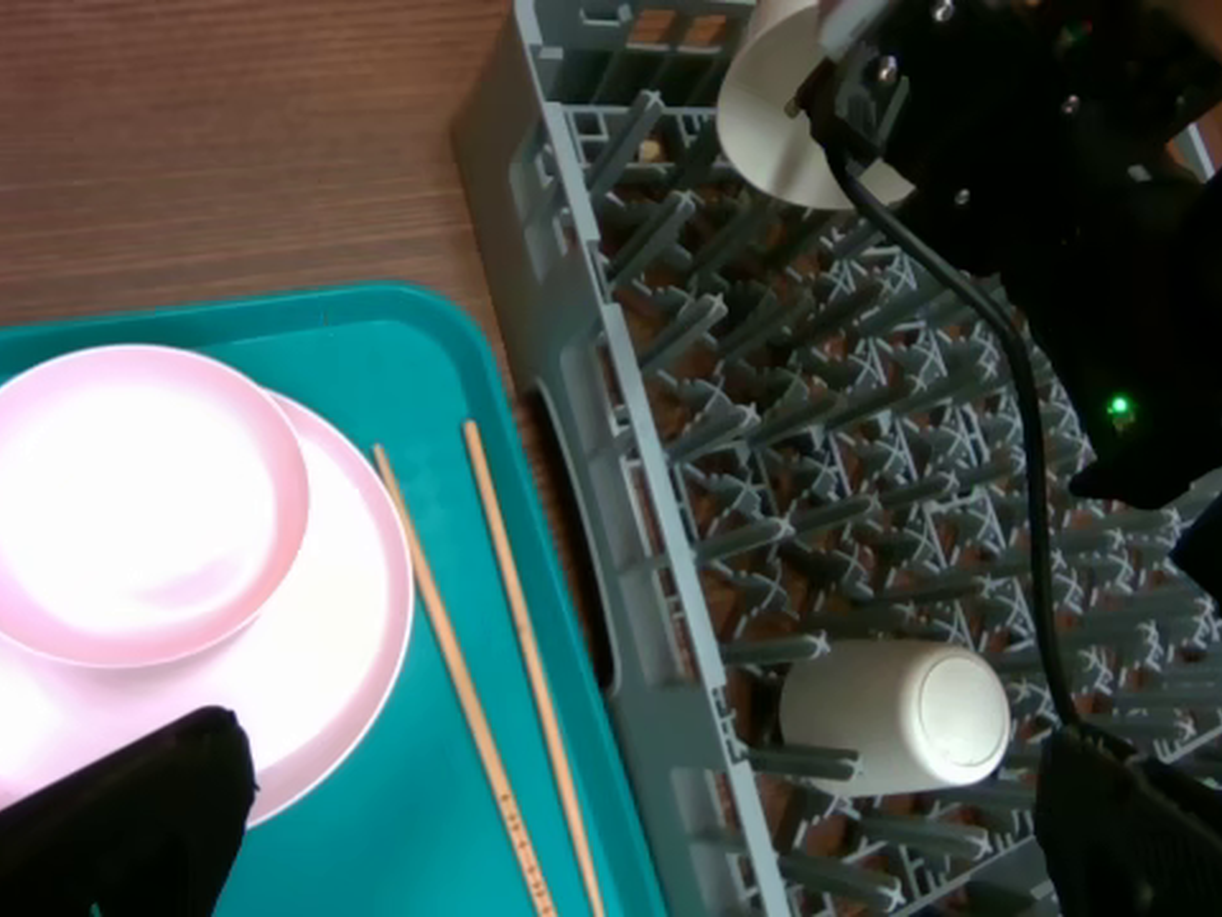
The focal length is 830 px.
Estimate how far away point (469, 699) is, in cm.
37.1
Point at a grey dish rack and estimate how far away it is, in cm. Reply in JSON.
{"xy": [765, 373], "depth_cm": 47.0}
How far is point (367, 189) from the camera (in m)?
0.422
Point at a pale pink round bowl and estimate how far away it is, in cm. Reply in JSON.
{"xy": [120, 500], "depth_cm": 33.5}
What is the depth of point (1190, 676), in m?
0.543
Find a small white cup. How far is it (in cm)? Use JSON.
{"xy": [894, 699], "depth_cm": 34.1}
